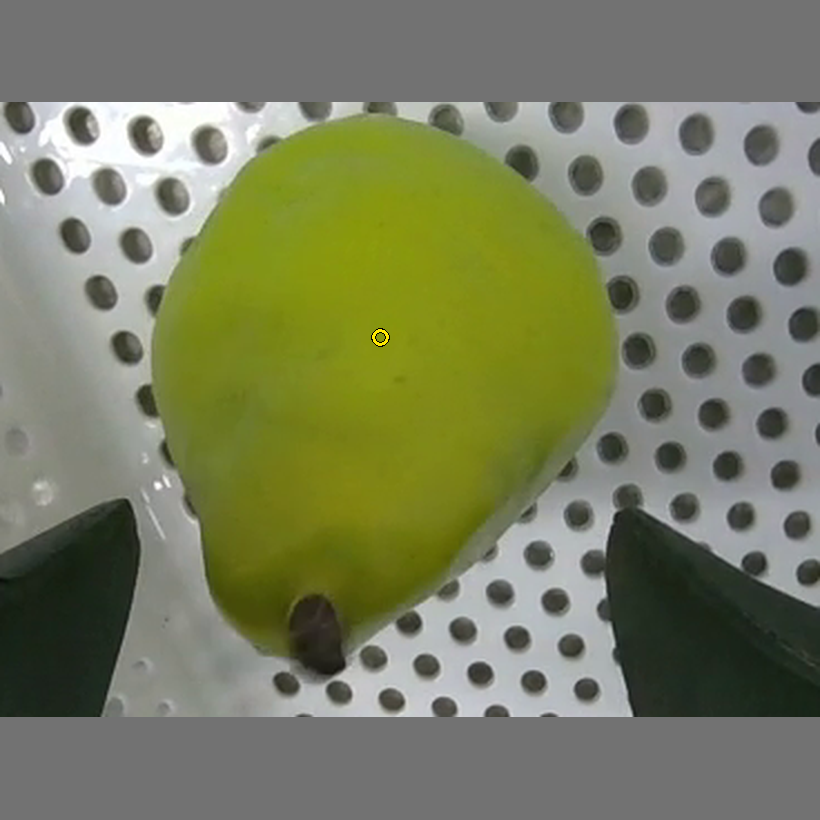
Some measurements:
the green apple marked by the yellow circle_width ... 70 mm.
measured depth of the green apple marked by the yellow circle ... 112 mm.
